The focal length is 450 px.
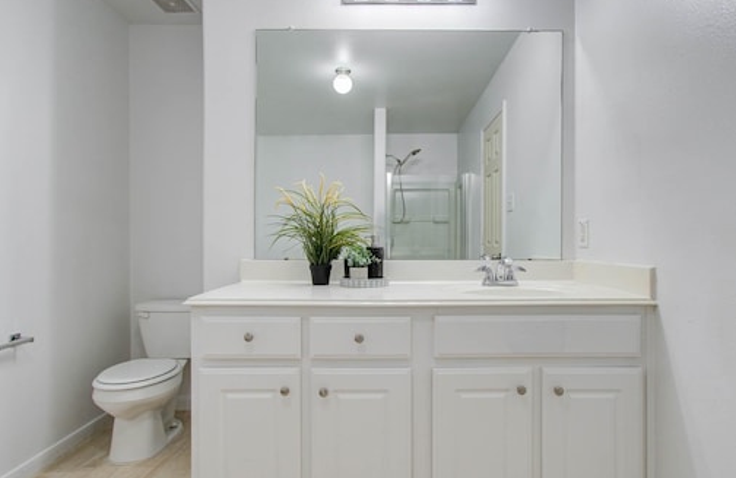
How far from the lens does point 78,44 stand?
2.30 m

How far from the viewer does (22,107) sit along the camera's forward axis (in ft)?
6.46

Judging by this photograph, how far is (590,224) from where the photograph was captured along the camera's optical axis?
1.80m

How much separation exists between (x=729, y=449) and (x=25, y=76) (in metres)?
2.80

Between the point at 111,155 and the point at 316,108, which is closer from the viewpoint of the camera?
the point at 316,108

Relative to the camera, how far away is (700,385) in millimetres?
1152

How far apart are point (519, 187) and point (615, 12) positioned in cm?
73

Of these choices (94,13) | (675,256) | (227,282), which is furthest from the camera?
(94,13)

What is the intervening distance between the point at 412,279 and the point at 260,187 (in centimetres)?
78

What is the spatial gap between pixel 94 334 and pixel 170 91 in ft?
4.66

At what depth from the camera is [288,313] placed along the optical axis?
1399 mm

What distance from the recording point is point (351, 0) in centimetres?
198

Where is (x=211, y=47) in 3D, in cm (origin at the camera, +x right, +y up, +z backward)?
(-68, 83, -198)

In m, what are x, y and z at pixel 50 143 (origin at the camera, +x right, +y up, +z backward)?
(-1.46, 0.44, -2.12)

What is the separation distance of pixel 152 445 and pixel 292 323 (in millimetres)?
1261

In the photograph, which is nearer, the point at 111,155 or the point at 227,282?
the point at 227,282

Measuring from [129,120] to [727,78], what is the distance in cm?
281

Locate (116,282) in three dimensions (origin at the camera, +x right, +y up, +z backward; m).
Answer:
(-1.41, -0.25, -2.57)

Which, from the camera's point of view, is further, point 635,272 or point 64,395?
point 64,395

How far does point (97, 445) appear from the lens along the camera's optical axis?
7.39ft

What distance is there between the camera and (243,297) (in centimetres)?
143

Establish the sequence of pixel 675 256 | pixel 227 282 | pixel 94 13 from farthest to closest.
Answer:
pixel 94 13
pixel 227 282
pixel 675 256

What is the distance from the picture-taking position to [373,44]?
199 cm
